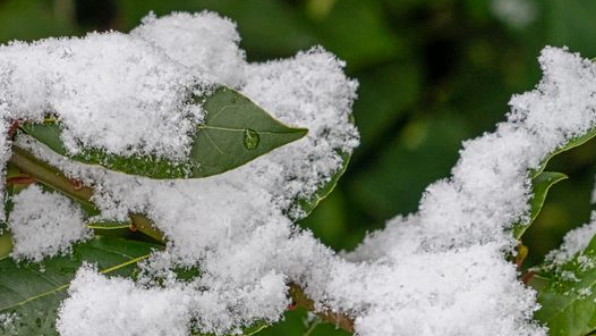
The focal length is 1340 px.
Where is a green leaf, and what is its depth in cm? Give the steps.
Position in the image: (210, 147)
Opposite edges: (26, 133), (307, 131)
Size in the image = √((307 - 26)² + (133 - 131)²) = 281 px
Actual size ≈ 6.5 cm
Depth = focal length × actual size / size in the image = 1340 × 6.5 / 281 = 31.0 cm
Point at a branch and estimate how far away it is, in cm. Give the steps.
Position in the image: (145, 224)
Opposite edges: (9, 159), (352, 329)
Size in the image = √((352 - 9)² + (329 - 159)²) = 383 px
Actual size ≈ 9.4 cm
Depth = focal length × actual size / size in the image = 1340 × 9.4 / 383 = 32.9 cm
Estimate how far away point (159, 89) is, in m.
0.314
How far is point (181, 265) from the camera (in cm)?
33.0
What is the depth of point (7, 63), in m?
0.328
